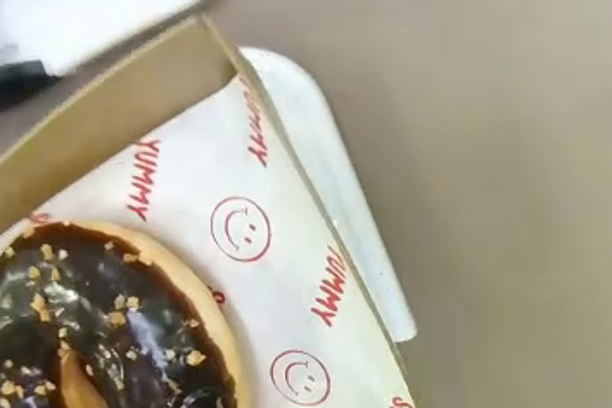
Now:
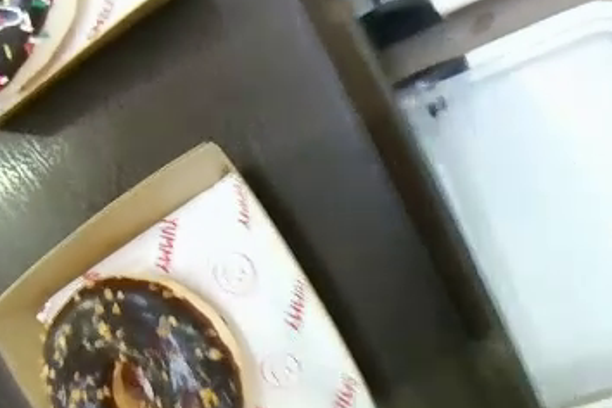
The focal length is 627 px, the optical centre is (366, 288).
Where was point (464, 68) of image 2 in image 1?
hidden
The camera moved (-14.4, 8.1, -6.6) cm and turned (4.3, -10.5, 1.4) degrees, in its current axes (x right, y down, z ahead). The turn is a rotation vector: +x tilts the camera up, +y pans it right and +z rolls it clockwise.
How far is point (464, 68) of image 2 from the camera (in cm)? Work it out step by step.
Same point in image 1: hidden, so can't triangulate
Depth: about 39.1 cm
